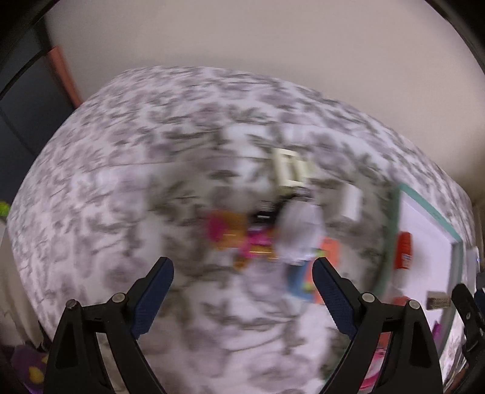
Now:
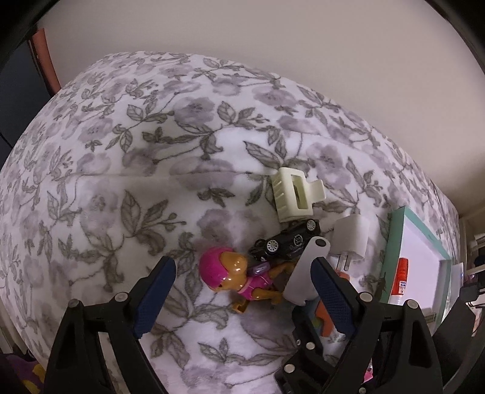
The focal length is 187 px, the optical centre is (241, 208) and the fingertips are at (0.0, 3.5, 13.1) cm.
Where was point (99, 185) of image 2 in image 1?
[128, 172]
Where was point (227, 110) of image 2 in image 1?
[233, 111]
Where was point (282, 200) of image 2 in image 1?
[280, 178]
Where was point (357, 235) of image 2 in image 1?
[354, 209]
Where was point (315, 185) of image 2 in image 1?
[311, 166]
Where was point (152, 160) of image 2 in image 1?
[172, 152]
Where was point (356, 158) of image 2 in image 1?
[351, 143]
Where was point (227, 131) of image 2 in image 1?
[233, 127]
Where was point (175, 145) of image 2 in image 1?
[190, 140]
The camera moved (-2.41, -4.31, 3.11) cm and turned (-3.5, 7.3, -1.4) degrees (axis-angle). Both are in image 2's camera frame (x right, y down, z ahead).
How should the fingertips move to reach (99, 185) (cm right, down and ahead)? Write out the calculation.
Same point in image 1: (128, 172)
Lens distortion: too large to triangulate
Estimated depth ≈ 17.3 cm
Right of the camera ≈ -16.8 cm
Down from the camera ≈ -2.6 cm
Offset = (right, down, depth) − fingertips = (-16.8, -2.6, 17.3) − (0.0, 3.5, 13.1) = (-16.8, -6.1, 4.2) cm
Between the fingers? no
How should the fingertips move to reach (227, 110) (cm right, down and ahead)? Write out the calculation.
Same point in image 1: (233, 111)
Lens distortion: too large to triangulate
Estimated depth ≈ 24.7 cm
Right of the camera ≈ -2.0 cm
Down from the camera ≈ -14.3 cm
Offset = (right, down, depth) − fingertips = (-2.0, -14.3, 24.7) − (0.0, 3.5, 13.1) = (-2.0, -17.8, 11.6) cm
Between the fingers? no
